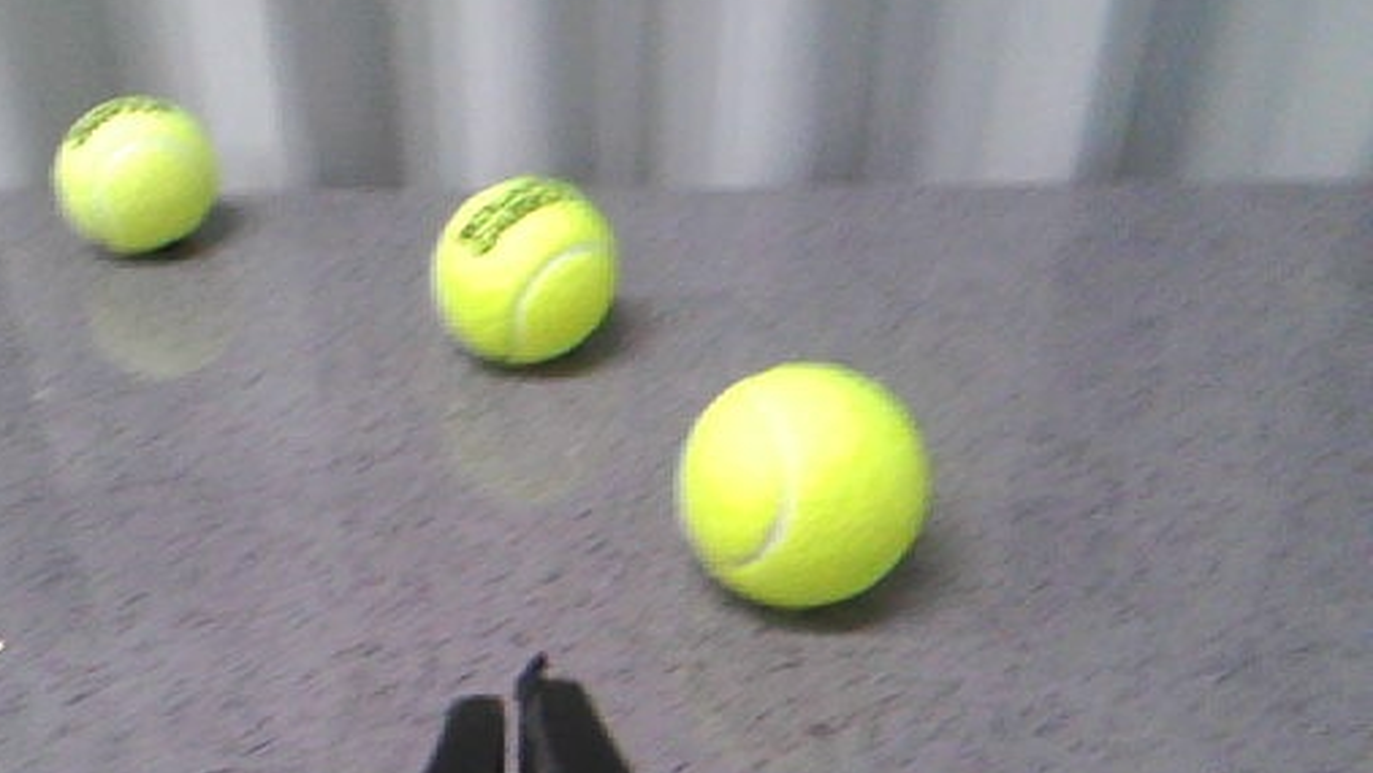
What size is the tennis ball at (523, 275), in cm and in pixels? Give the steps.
Physical span ≈ 6.7 cm
Edges: (523, 177), (523, 362)
Span in pixels = 362 − 177 = 185 px
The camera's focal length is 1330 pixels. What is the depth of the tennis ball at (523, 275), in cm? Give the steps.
Depth = focal length × physical span / span in pixels = 1330 × 6.7 / 185 = 48.2 cm
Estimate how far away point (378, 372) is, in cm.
50.5
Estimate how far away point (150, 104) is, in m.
0.592
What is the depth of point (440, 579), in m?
0.400
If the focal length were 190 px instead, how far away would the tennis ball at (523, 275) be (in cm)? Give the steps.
Depth = focal length × physical span / span in pixels = 190 × 6.7 / 185 = 6.9 cm
